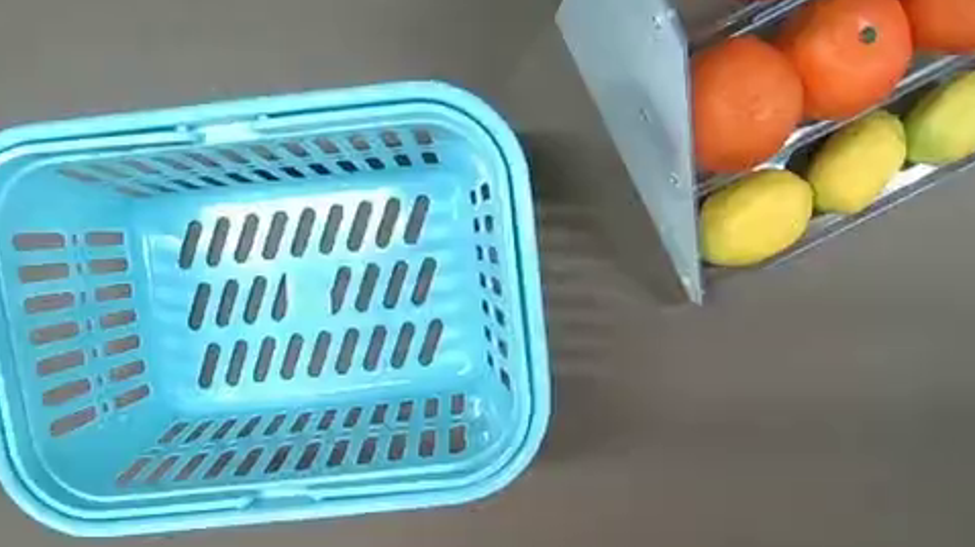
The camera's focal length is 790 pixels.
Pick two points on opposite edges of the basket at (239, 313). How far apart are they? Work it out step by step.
Physical size ≈ 23.2 cm
Edges: (225, 102), (270, 518)
Apparent size = √((270 − 225)² + (518 − 102)²) = 418 px
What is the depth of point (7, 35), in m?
0.581
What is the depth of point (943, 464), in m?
0.627
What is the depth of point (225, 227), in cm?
60.7
